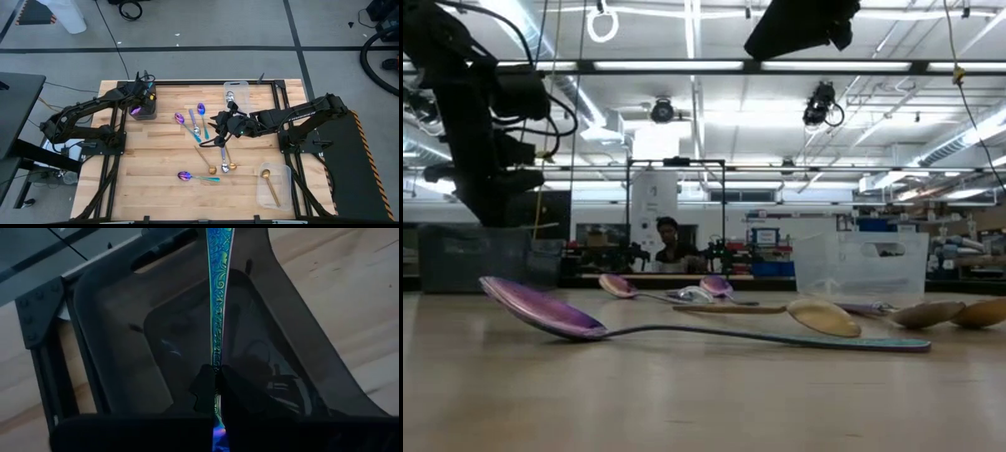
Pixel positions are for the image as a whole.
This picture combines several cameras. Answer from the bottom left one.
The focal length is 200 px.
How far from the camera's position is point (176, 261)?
0.706ft

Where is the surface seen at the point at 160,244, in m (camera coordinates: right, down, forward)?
(-0.040, -0.097, 0.200)

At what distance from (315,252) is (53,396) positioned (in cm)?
29.7

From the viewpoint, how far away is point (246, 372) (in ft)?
0.61

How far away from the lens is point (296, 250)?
19.6 cm

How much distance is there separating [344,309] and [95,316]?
9.73 inches

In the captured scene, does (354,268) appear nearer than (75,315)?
Yes

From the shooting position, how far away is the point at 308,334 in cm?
18.3

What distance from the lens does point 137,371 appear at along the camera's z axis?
0.21m

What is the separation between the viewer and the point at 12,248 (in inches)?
53.17

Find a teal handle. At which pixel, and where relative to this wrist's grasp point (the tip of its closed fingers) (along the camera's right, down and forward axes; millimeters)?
(216, 297), offset (-2, -41, -10)

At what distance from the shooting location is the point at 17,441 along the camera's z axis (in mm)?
220

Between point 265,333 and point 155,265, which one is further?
point 155,265

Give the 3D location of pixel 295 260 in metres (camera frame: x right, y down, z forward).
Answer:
(0.092, -0.079, 0.194)

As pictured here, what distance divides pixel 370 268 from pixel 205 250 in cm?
15.4

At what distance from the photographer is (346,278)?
184 millimetres

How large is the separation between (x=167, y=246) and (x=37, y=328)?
0.16 meters
